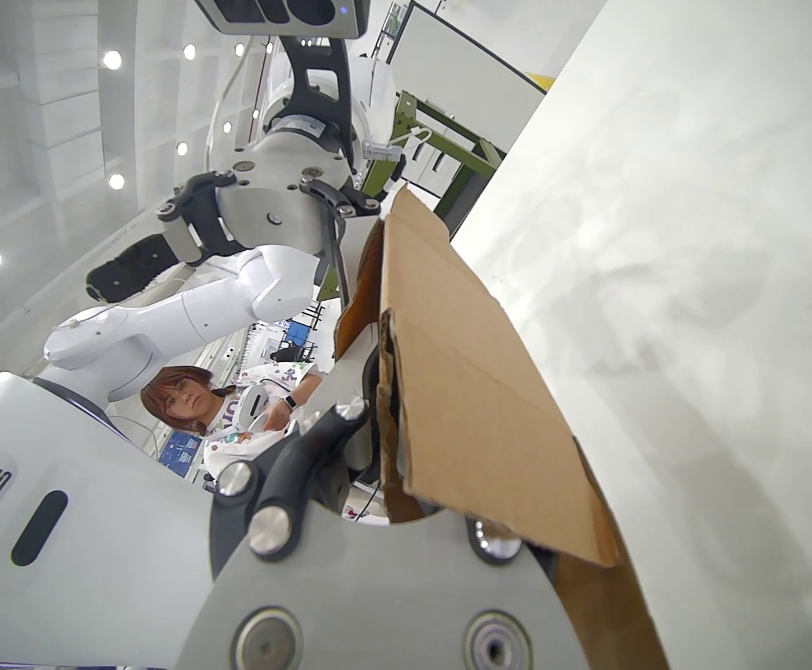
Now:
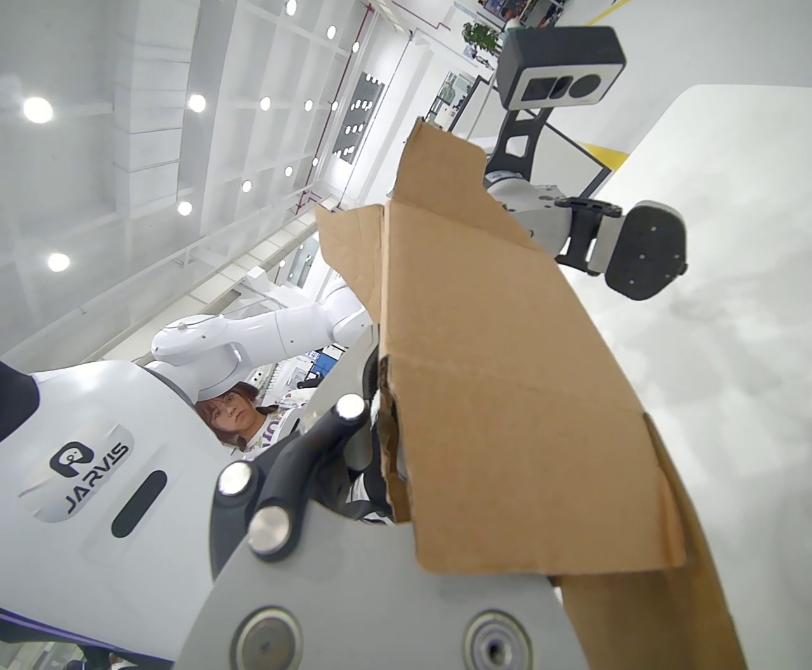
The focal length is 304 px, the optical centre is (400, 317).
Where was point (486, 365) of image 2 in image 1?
moved
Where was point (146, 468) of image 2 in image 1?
[39, 491]
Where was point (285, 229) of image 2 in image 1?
hidden
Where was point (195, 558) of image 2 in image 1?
[116, 573]
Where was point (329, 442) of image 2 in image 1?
on the gripper
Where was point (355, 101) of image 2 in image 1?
hidden
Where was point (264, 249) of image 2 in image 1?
hidden
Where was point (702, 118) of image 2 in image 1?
[641, 18]
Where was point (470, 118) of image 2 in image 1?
[409, 48]
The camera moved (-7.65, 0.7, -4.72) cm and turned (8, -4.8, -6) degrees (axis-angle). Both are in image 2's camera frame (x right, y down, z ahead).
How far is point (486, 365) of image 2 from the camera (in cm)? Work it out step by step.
In image 1: it moved, so can't triangulate
Depth ~ 6.6 cm
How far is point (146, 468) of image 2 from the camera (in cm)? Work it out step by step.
In image 1: (39, 491)
Lens distortion: too large to triangulate
Depth ~ 30.2 cm
